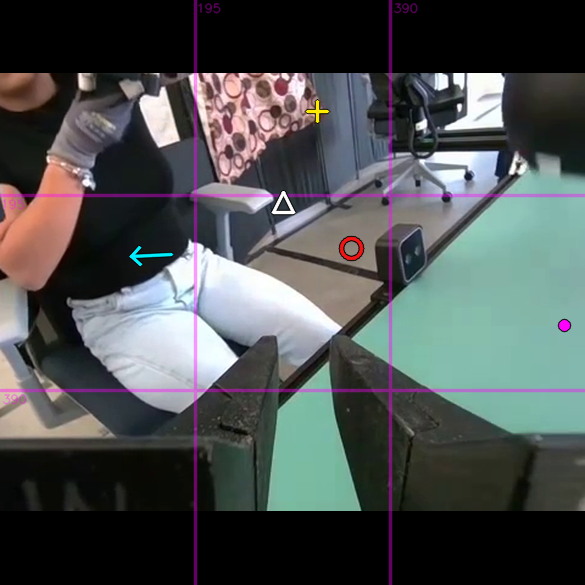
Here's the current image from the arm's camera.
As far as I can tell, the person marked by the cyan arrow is 2.3 feet from the camera.
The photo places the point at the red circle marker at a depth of 7.0 feet.
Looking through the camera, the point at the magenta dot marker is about 1.0 feet away.
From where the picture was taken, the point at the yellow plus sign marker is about 8.0 feet away.
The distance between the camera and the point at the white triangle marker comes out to 8.1 feet.
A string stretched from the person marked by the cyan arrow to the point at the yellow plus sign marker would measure 6.9 feet.
